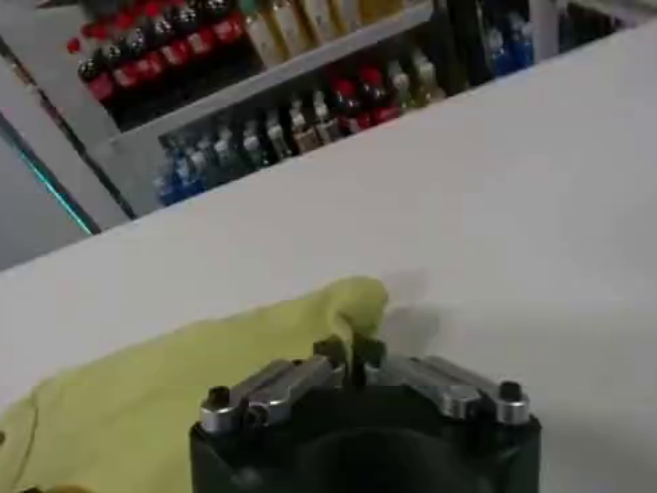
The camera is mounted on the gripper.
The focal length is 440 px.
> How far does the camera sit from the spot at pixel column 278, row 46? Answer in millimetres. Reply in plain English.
About 1098 mm.
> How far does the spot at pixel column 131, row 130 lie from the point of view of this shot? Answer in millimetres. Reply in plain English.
I'd estimate 1181 mm.
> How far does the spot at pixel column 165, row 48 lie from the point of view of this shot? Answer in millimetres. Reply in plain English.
That's 1089 mm.
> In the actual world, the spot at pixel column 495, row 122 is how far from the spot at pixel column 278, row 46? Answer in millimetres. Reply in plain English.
852 mm or so.
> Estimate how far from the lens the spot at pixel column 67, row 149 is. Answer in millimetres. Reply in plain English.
1830 mm, roughly.
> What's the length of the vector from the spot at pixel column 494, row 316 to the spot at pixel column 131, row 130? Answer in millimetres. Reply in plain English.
They're about 1176 mm apart.
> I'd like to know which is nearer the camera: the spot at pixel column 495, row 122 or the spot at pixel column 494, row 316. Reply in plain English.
The spot at pixel column 494, row 316 is nearer.
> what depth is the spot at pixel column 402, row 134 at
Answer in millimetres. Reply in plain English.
Roughly 437 mm from the viewpoint.
